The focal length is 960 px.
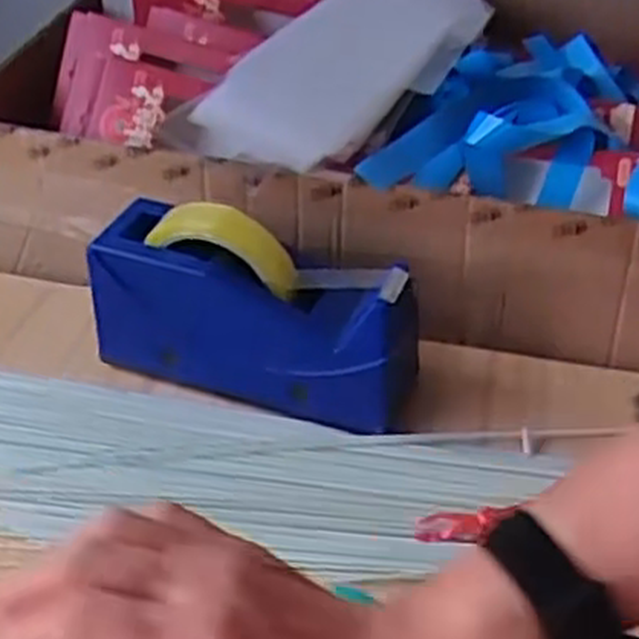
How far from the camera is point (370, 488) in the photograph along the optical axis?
0.561 m

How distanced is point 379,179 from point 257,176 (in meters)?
0.085

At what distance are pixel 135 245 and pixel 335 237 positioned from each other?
0.478 ft

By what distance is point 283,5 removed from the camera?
2.835ft

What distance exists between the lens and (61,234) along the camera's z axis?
2.472ft

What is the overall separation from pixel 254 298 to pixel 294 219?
0.112 metres

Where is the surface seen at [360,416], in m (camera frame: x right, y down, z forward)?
(0.025, 0.059, 0.587)

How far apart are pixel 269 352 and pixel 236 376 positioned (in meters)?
0.035

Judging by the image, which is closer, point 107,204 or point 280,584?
point 280,584

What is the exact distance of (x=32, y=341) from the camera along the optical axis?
676 mm

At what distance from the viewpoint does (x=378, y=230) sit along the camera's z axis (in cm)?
65.3

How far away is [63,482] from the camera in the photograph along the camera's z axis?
1.874 ft

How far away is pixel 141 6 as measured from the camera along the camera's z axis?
91.2 centimetres

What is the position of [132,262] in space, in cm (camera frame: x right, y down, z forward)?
(-11.4, -3.5, 59.0)

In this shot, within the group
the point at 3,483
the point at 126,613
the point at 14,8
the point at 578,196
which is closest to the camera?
the point at 126,613

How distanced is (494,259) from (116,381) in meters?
0.263

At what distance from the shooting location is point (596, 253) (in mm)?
618

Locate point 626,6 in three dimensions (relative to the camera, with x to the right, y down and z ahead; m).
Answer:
(0.304, -0.310, 0.922)

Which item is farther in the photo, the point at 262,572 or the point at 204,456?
the point at 204,456

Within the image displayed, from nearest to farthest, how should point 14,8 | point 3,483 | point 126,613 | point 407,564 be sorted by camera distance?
point 126,613, point 407,564, point 3,483, point 14,8

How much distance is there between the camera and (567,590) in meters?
0.321

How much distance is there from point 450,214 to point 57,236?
319 millimetres
